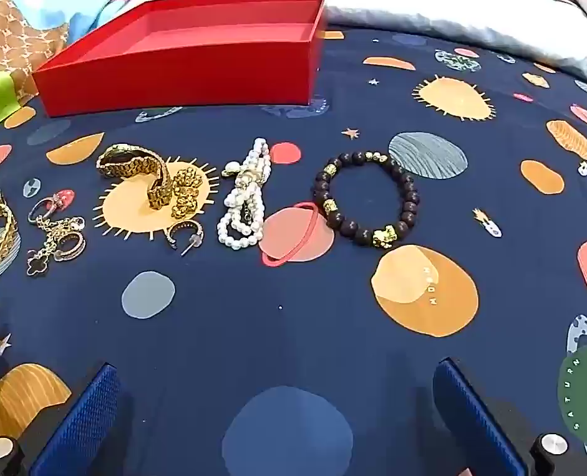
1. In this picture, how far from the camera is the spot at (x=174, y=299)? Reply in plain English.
About 15.5 centimeters.
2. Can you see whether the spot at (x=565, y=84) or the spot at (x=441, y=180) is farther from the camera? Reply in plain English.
the spot at (x=565, y=84)
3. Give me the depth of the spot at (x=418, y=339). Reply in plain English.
It's about 14.0 centimeters away.
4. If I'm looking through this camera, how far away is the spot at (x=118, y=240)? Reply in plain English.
About 18.0 centimeters from the camera.
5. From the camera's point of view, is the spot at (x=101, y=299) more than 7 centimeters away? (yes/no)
Yes.
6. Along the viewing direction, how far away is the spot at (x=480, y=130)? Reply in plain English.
About 25.0 centimeters from the camera.
